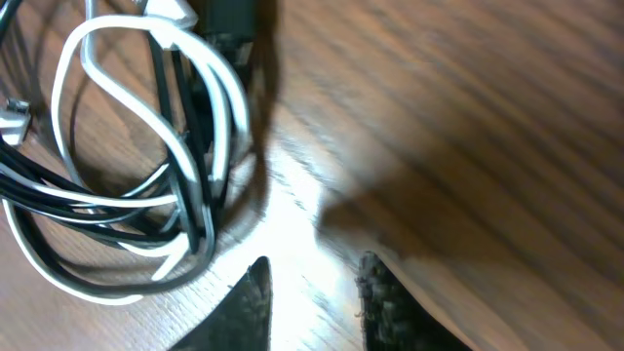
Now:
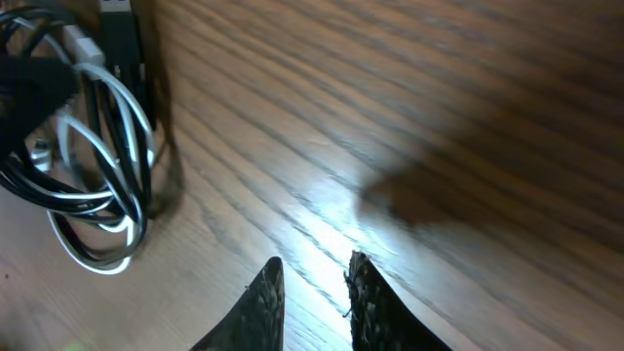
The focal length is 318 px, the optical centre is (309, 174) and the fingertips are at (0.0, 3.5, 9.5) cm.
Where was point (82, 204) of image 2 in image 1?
[84, 208]
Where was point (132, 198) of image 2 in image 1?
[205, 222]
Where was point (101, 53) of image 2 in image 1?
[194, 14]
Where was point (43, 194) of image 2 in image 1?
[19, 184]
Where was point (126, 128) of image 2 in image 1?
[214, 127]
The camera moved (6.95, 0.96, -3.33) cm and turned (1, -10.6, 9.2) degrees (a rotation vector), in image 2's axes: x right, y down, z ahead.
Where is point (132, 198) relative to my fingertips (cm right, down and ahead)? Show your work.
Match in image 1: (205, 222)
Lens distortion: small
With the camera's turn undone = (205, 222) rotated by (-1, 10.6, -9.2) degrees = (276, 237)
Shift in x = 276 - 132 = 144 px
Pixels from centre = 276 - 309 = -33 px
Depth = (focal length * move right - pixels from centre * move ahead) / shift = (318 * 6.95 - (-33) * (-3.33)) / 144 = (2210.1 - 109.89) / 144 = 2100.21 / 144 = 14.6 cm
Right of the camera = (x - centre x) * depth / focal length = (132 - 309) * 14.6 / 318 = -8.1 cm
Down from the camera = (y - centre y) * depth / focal length = (198 - 174) * 14.6 / 318 = 1.1 cm
From the fingertips = (right, down, depth) - fingertips = (-8.1, 1.1, 14.6) - (0.0, 3.5, 9.5) = (-8.1, -2.4, 5.1) cm
Between the fingers? no
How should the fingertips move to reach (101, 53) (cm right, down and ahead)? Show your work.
Match in image 1: (194, 14)
Lens distortion: small
With the camera's turn undone = (194, 14) rotated by (-1, 10.6, -9.2) degrees = (236, 44)
Shift in x = 236 - 101 = 135 px
Pixels from centre = 236 - 309 = -73 px
Depth = (focal length * move right - pixels from centre * move ahead) / shift = (318 * 6.95 - (-73) * (-3.33)) / 135 = (2210.1 - 243.09) / 135 = 1967.01 / 135 = 14.6 cm
Right of the camera ~ -9.7 cm
Down from the camera ~ -5.6 cm
From the fingertips = (right, down, depth) - fingertips = (-9.7, -5.6, 14.6) - (0.0, 3.5, 9.5) = (-9.7, -9.1, 5.1) cm
Between the fingers? no
